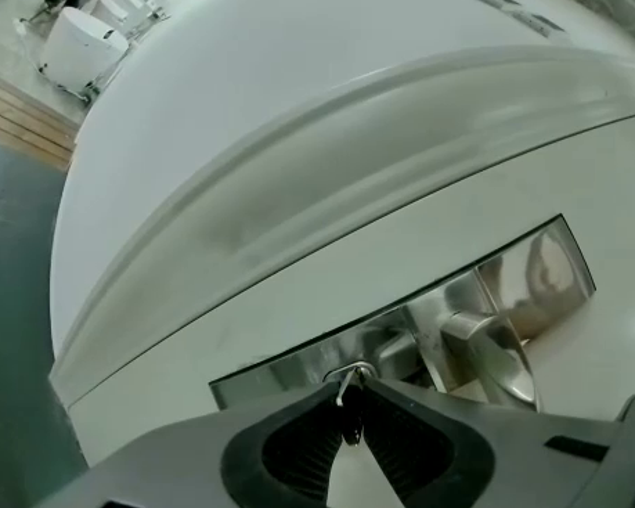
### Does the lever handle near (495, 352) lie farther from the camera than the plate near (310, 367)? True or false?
false

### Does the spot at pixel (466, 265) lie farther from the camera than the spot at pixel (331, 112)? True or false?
false

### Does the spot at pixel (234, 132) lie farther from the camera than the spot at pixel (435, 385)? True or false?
true

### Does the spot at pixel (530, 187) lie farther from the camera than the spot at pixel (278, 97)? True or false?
false

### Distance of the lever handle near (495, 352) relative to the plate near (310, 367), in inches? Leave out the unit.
4

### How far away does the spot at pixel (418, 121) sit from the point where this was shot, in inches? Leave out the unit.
5

